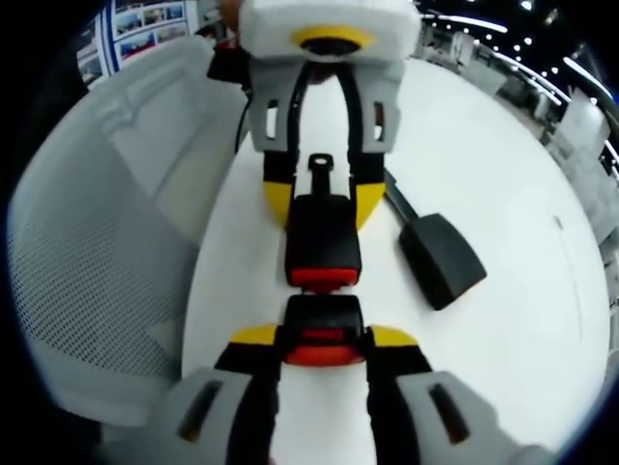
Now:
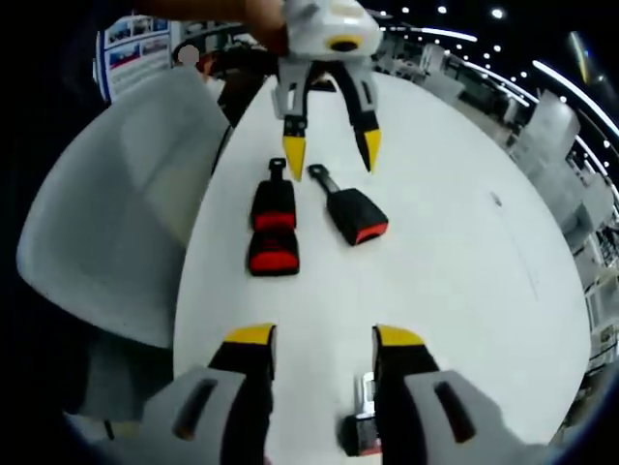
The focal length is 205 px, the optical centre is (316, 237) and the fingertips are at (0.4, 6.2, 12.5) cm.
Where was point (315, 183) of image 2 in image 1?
[383, 203]
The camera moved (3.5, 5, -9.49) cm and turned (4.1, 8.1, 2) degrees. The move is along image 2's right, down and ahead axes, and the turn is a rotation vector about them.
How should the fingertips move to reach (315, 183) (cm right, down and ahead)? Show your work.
Match in image 1: (383, 203)
Lens distortion: small
Without the rotation = (383, 203) rotated by (-4.1, -8.1, -2) degrees = (351, 217)
Parallax in x = 351 - 315 = 36 px
Pixels from centre = 351 - 316 = 35 px
Depth = (focal length * move right - pixels from centre * move ahead) / parallax = (205 * 3.5 - 35 * (-9.49)) / 36 = (717.5 - (-332.15)) / 36 = 1049.65 / 36 = 29.2 cm
Right of the camera ~ -0.1 cm
Down from the camera ~ -7.9 cm
Offset = (right, down, depth) - fingertips = (-0.1, -7.9, 29.2) - (0.4, 6.2, 12.5) = (-0.5, -14.1, 16.7) cm
Between the fingers? no
